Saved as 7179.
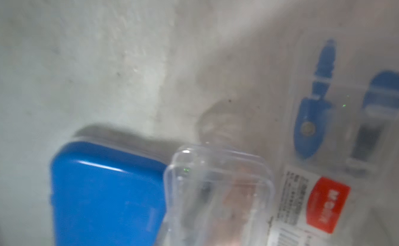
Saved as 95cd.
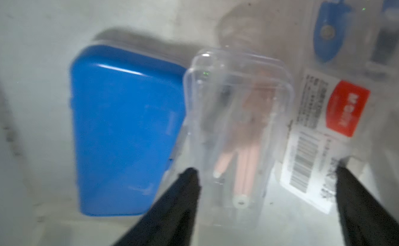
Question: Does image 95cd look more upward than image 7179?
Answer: no

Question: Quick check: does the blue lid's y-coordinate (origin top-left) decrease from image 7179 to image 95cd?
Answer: yes

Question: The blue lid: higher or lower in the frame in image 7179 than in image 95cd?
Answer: lower

